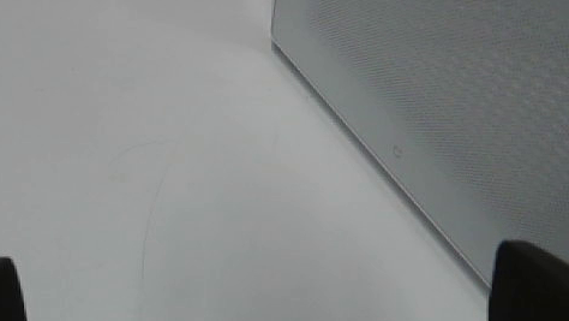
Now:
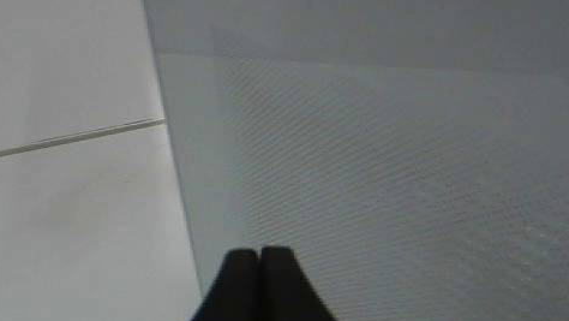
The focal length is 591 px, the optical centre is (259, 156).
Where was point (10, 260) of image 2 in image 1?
out of view
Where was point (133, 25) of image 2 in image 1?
out of view
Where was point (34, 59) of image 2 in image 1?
out of view
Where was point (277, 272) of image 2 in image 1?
on the gripper
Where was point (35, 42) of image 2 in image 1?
out of view
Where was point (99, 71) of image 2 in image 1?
out of view
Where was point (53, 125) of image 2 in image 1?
out of view
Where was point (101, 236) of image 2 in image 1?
out of view
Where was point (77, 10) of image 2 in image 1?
out of view
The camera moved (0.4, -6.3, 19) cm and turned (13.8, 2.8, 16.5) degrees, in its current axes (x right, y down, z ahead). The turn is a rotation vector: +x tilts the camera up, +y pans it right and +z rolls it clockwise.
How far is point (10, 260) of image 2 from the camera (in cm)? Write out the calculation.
In image 1: out of view, so can't triangulate
Estimated depth ≈ 44.5 cm
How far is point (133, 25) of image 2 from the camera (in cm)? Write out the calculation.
In image 1: out of view, so can't triangulate
Estimated depth ≈ 75.6 cm
